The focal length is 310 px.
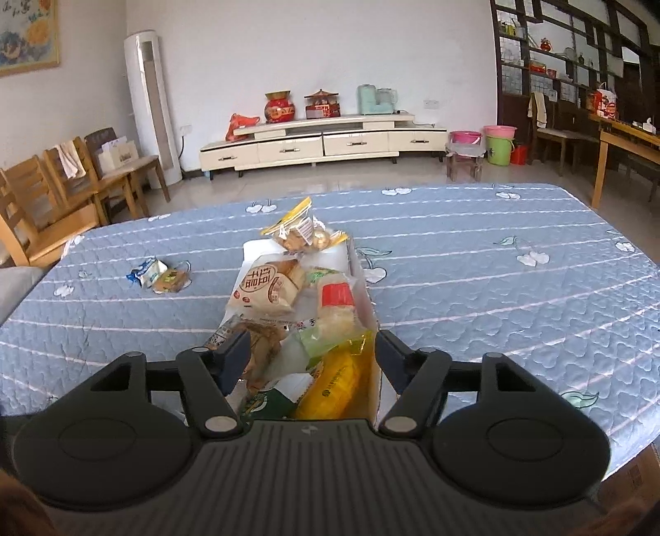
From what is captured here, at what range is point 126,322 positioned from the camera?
363mm

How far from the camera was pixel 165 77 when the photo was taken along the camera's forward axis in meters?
2.294

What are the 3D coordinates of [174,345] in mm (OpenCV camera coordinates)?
(-173, 92, 323)

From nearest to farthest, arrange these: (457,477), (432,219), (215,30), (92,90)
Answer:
(457,477)
(432,219)
(92,90)
(215,30)

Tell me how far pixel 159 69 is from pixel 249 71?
0.916 meters

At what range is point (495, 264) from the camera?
15.50 inches

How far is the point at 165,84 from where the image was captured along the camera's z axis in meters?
2.330

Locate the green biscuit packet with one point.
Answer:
(272, 398)

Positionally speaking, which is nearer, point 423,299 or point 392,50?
point 423,299

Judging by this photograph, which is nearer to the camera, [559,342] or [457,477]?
[457,477]

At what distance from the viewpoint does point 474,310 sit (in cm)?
32.5

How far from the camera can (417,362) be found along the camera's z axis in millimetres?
90

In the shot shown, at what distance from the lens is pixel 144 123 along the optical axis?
2277 mm

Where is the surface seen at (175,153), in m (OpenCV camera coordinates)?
(-1.450, -1.109, 2.651)

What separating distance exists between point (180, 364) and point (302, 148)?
104.45 inches

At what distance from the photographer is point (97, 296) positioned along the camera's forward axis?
422mm

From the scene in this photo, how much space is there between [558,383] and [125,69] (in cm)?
351.9

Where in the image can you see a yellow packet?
[338, 386]

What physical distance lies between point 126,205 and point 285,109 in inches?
64.25
